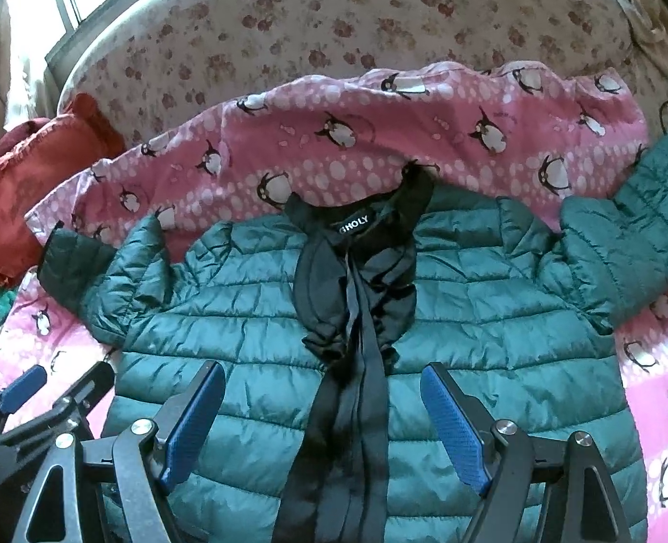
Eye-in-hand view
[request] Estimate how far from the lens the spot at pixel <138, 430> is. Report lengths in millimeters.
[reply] 61 millimeters.
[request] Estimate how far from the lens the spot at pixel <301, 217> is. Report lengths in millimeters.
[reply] 357 millimeters.
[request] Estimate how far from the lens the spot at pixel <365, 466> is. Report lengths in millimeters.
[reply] 147 millimeters.
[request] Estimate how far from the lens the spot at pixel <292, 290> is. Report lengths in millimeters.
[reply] 284 millimeters.
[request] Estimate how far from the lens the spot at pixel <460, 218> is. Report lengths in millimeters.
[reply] 306 millimeters.
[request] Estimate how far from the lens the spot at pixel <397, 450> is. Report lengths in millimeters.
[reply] 151 millimeters.
